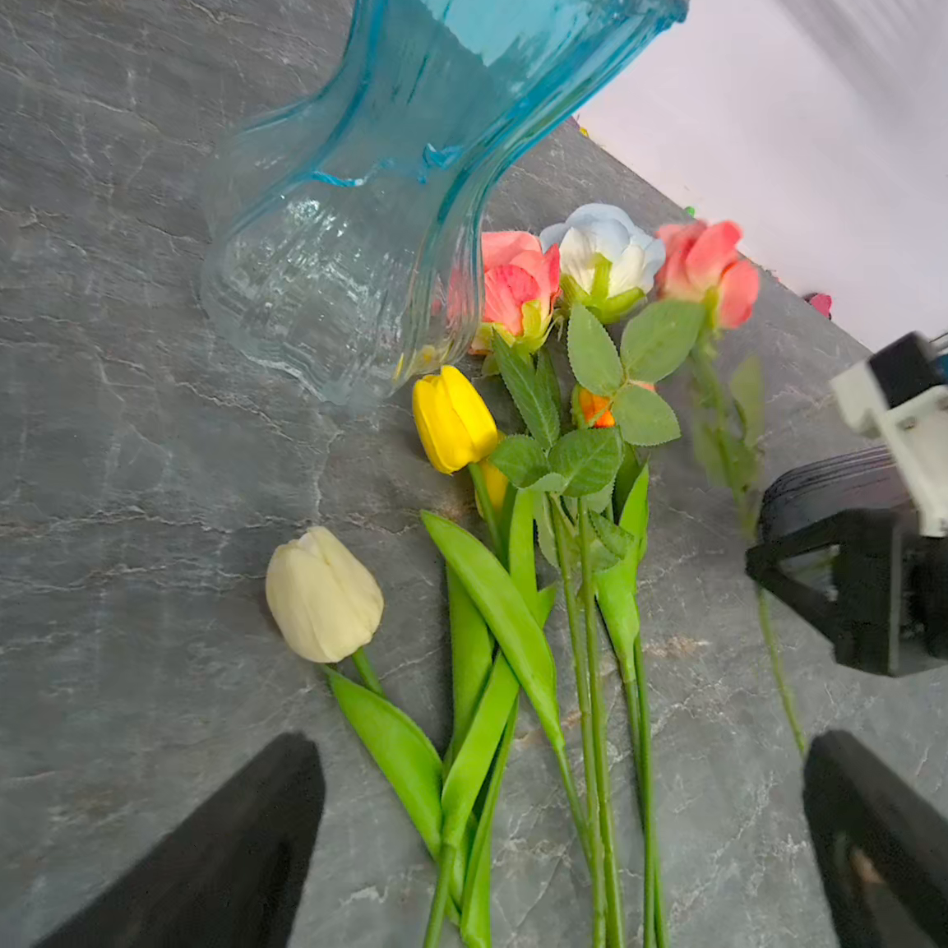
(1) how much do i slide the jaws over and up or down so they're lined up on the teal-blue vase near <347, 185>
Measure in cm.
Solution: 6.6 left, 7.8 up
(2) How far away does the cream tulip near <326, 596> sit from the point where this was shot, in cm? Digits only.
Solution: 19.1
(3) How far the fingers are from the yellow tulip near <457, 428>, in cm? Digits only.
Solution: 16.7
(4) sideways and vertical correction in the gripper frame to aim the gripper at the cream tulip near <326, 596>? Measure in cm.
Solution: 7.9 left, 4.1 down
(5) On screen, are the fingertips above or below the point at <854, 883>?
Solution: above
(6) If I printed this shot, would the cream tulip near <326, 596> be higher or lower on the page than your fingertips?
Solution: higher
